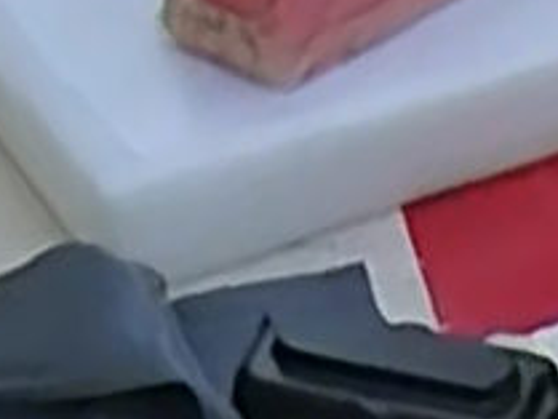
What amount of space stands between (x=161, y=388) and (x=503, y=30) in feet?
1.045

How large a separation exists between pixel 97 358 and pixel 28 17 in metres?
0.325

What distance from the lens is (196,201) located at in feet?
2.350

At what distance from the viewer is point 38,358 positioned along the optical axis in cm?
64.8

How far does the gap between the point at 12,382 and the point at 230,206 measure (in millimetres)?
119

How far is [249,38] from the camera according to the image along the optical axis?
2.590 feet

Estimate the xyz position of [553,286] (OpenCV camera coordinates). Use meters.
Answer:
(0.116, 0.033, 0.784)

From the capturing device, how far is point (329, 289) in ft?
2.284

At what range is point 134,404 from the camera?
62.3 cm

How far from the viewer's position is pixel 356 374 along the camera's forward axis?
63.5 cm

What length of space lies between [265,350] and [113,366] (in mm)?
52

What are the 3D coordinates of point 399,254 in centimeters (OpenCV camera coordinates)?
(4.7, 1.8, 73.0)

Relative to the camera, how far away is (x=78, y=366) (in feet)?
2.089

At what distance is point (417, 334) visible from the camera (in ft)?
2.146

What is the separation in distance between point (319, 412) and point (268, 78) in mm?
208

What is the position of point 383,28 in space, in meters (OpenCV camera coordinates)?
(0.046, -0.081, 0.826)

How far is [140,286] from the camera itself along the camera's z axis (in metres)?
0.654

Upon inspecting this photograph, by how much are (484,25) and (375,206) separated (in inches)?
6.14
